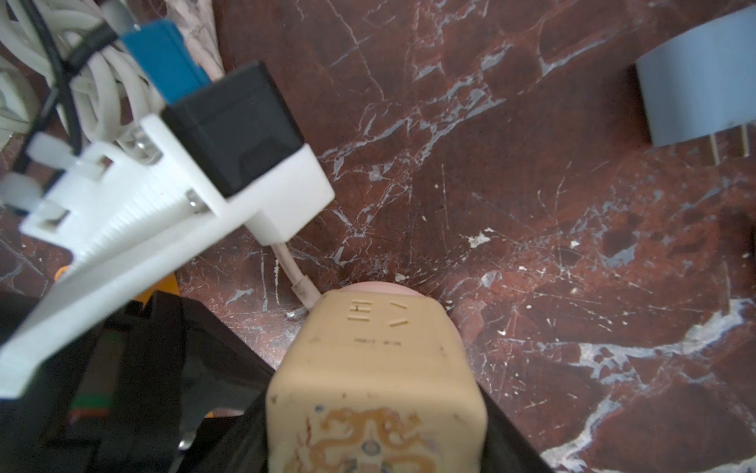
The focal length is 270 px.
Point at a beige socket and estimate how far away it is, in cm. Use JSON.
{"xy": [374, 403], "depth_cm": 6.5}
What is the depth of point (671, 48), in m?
0.116
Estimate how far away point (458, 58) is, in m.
0.146
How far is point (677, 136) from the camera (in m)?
0.124
